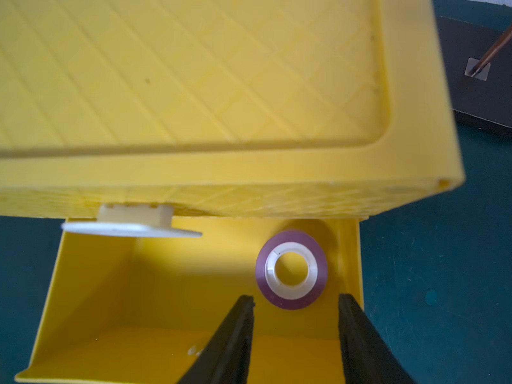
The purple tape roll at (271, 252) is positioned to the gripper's left.
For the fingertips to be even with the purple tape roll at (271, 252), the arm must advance 8.6 cm.
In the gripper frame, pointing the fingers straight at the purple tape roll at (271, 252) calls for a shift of 1.6 cm to the left and 4.7 cm down.
